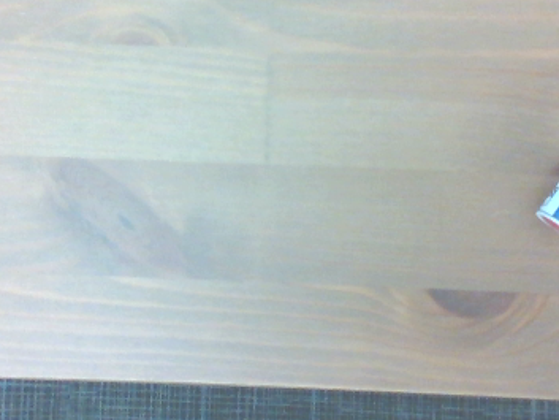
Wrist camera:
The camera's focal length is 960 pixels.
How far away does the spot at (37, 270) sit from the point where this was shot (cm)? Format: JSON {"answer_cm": 36.7}
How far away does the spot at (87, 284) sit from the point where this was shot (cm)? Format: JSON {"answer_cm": 36.8}
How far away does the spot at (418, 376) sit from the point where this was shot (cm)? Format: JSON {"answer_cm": 37.1}
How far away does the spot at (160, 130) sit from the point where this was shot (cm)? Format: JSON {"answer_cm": 36.8}
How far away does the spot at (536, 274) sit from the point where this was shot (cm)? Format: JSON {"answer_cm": 37.2}
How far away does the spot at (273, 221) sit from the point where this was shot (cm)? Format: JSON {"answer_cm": 36.9}
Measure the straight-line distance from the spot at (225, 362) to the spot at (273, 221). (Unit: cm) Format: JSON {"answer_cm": 5.7}
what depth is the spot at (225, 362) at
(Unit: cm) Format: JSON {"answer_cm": 36.9}
